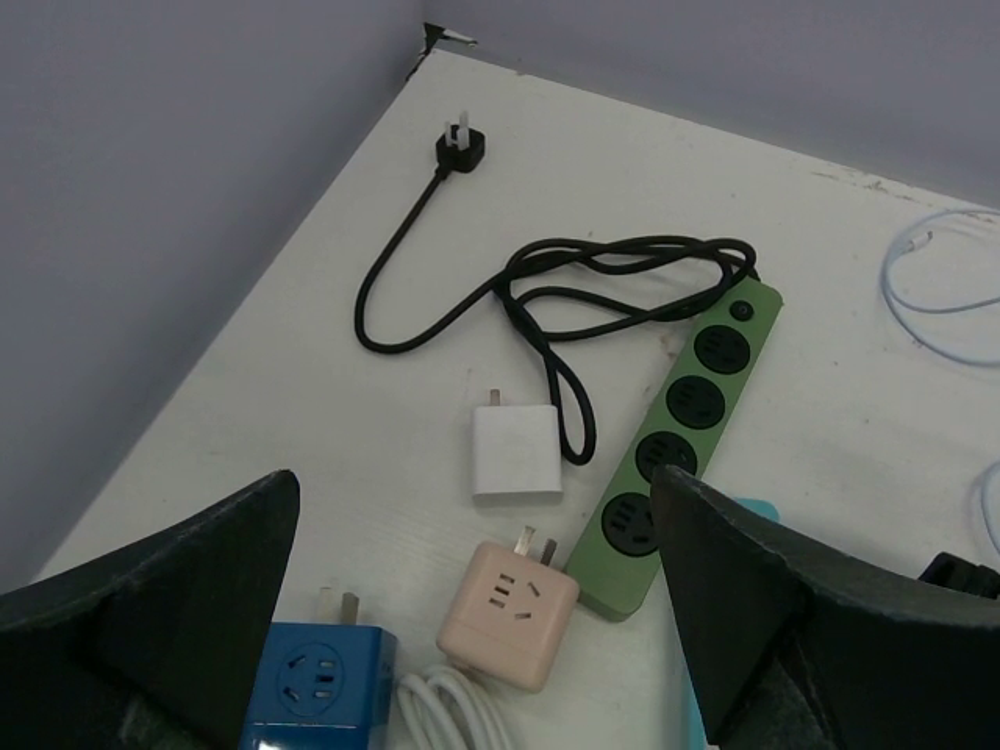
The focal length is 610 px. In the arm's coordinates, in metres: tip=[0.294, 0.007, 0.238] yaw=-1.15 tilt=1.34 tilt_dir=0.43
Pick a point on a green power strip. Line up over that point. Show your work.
Green power strip: at (613, 563)
Spot straight below the gripper: (489, 596)
Error right in the image ≈ 0.068 m
Error up in the image ≈ 0.021 m
Image right, in the arm's axes = (cos(yaw), sin(yaw)) = (cos(-1.15), sin(-1.15)) = (0.408, -0.913)
Image up, in the arm's axes = (-sin(yaw), cos(yaw)) = (0.913, 0.408)
Move = error right · image right + error up · image up = 0.068 · (0.408, -0.913) + 0.021 · (0.913, 0.408) = (0.047, -0.054) m
New position = tip + move = (0.294, 0.007) + (0.047, -0.054) = (0.341, -0.047) m
Length of the move = √(0.047² + (-0.054)²) = 0.072 m
Lined up before the move (within 0.02 m)? 0.072 ≥ 0.02, so no
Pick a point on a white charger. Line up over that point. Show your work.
White charger: at (516, 438)
Spot straight below the gripper: (489, 596)
Error right in the image ≈ 0.015 m
Error up in the image ≈ 0.095 m
Image right, in the arm's axes = (cos(yaw), sin(yaw)) = (cos(-1.15), sin(-1.15)) = (0.408, -0.913)
Image up, in the arm's axes = (-sin(yaw), cos(yaw)) = (0.913, 0.408)
Move = error right · image right + error up · image up = 0.015 · (0.408, -0.913) + 0.095 · (0.913, 0.408) = (0.093, 0.025) m
New position = tip + move = (0.294, 0.007) + (0.093, 0.025) = (0.387, 0.032) m
Length of the move = √(0.093² + 0.025²) = 0.096 m
Lined up before the move (within 0.02 m)? 0.096 ≥ 0.02, so no
